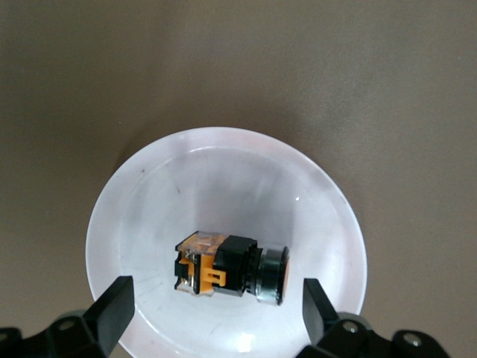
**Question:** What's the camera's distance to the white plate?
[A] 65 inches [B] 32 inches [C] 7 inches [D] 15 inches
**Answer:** C

